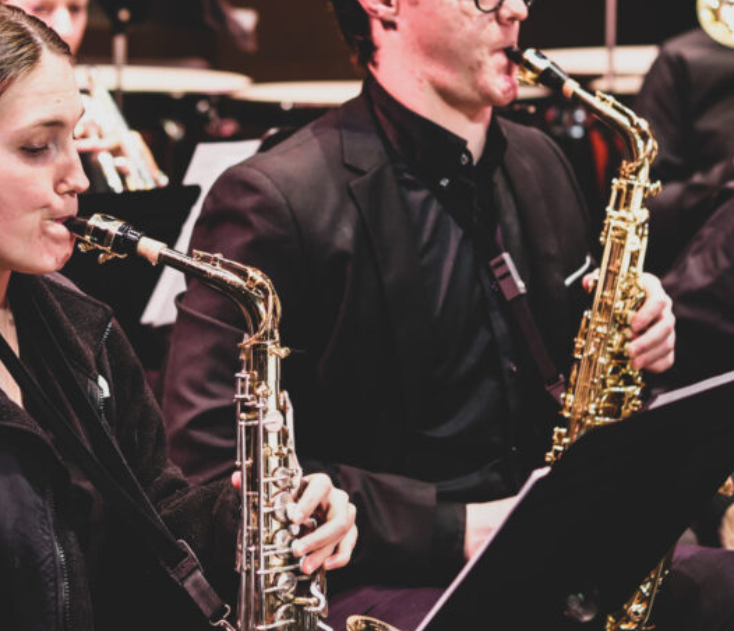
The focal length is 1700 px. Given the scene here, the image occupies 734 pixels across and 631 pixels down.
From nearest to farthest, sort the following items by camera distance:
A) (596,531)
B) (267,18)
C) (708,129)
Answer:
(596,531), (708,129), (267,18)

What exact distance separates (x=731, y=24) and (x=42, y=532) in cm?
278

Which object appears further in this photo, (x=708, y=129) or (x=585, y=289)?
(x=708, y=129)

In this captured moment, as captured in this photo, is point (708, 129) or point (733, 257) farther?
point (708, 129)

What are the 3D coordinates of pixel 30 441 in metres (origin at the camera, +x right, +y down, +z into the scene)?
(-0.40, 0.15, 2.02)

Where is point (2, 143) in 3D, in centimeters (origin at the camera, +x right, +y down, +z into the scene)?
(-45, -21, 209)

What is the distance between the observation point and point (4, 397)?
201 centimetres

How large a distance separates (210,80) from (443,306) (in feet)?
15.0

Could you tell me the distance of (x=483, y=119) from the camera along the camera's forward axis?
3.04m

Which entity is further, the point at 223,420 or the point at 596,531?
the point at 223,420

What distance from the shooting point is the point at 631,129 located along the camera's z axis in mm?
3119

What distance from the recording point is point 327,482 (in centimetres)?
233

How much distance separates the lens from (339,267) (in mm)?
2794

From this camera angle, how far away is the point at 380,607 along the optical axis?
8.56 ft

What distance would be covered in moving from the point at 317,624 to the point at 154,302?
1.47 meters

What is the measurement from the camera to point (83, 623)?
205cm

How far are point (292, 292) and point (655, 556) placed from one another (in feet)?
2.84

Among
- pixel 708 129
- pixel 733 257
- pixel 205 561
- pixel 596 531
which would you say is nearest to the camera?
pixel 596 531

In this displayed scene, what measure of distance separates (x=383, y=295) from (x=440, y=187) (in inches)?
10.2

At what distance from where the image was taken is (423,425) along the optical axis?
2.82m

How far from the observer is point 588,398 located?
2.86 m

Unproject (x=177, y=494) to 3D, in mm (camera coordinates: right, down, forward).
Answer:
(-270, 256, 2424)

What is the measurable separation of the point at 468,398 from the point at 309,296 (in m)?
0.33
